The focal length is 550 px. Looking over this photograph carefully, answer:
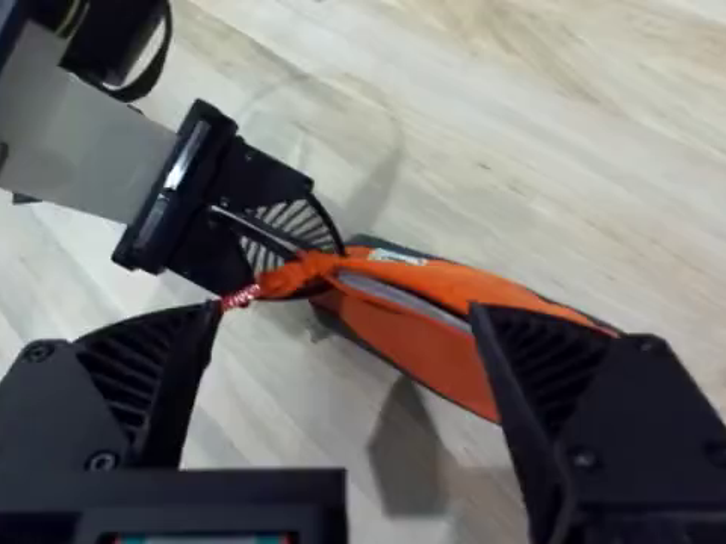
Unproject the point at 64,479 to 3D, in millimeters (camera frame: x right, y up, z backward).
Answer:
(-57, -39, -103)

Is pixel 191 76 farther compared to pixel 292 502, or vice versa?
pixel 191 76

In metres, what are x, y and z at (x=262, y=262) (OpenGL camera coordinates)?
(-0.064, 0.006, -0.348)

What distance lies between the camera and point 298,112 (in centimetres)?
49.8

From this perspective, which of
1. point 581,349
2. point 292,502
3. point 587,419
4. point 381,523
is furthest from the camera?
point 381,523

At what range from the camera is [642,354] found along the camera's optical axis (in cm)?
14.0

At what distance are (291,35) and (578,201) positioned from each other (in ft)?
1.03

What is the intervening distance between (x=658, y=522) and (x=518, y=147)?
1.159 feet

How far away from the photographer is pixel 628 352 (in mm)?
141

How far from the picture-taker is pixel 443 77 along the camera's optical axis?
0.46 meters

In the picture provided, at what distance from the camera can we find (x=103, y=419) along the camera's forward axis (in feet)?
0.39

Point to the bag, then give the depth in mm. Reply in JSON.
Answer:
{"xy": [456, 327], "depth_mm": 312}

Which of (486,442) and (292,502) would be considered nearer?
(292,502)

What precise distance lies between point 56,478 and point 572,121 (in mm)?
406

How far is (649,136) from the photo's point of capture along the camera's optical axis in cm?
39.3

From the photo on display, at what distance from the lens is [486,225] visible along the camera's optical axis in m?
0.41

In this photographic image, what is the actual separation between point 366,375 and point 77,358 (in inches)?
11.18

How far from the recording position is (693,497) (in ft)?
0.34
